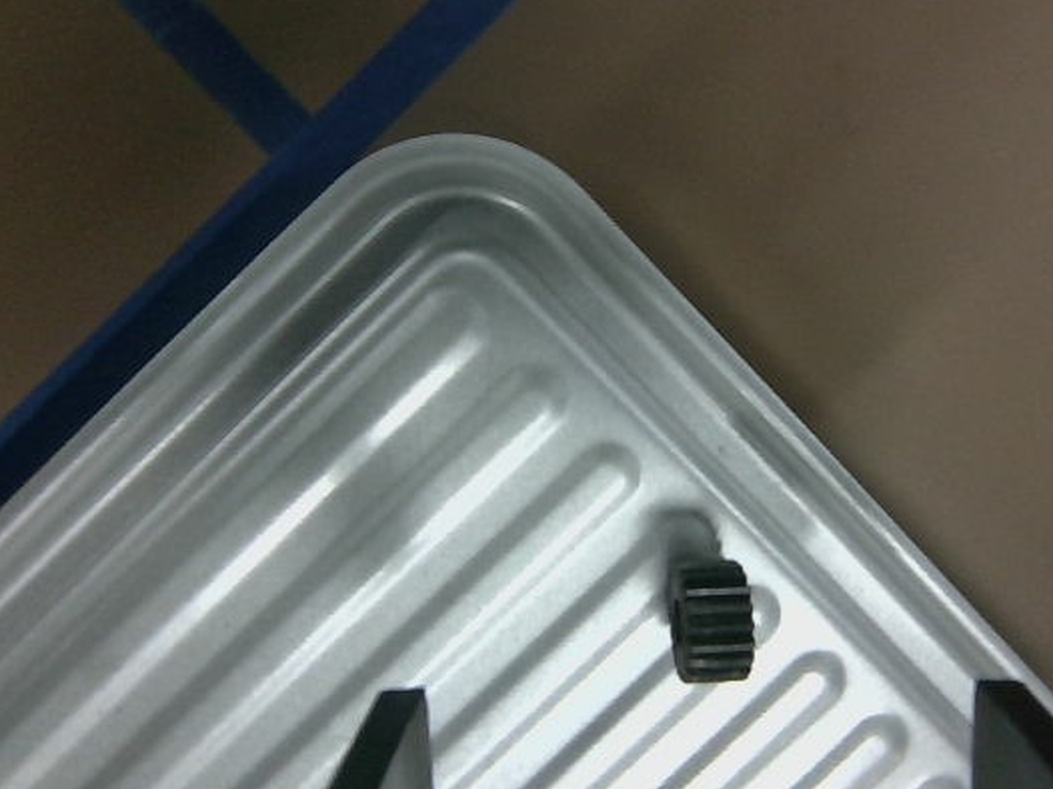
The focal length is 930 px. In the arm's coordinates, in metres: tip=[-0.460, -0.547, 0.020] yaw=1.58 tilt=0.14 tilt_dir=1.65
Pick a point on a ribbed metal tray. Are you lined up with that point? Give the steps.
Ribbed metal tray: at (285, 555)
Going straight down, the gripper lands at: (684, 686)
Offset right in the image: about -0.071 m
Offset up in the image: about 0.025 m
Image right, in the arm's axes = (cos(yaw), sin(yaw)) = (cos(1.58), sin(1.58)) = (-0.009, 1.000)
Image up, in the arm's axes = (-sin(yaw), cos(yaw)) = (-1.000, -0.009)
Move = offset right * image right + offset up * image up = -0.071 * (-0.009, 1.000) + 0.025 * (-1.000, -0.009) = (-0.024, -0.071) m
Target = tip + move = (-0.460, -0.547) + (-0.024, -0.071) = (-0.484, -0.618) m
Distance to move = sqrt((-0.024)^2 + (-0.071)^2) = 0.075 m
Lined up (within 0.02 m)? 0.075 >= 0.02, so no
